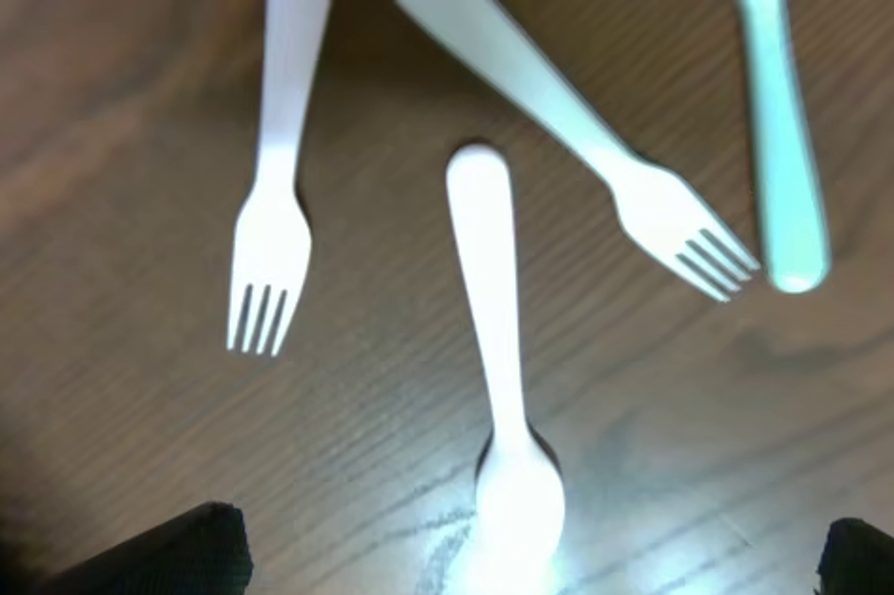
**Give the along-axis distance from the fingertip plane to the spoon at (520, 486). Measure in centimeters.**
12.2 cm

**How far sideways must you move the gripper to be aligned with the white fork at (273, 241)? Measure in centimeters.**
Left by 9.2 cm

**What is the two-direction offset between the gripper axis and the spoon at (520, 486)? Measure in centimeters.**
Left by 0.4 cm / down by 8.2 cm

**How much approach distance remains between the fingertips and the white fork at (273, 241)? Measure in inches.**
5.5 in

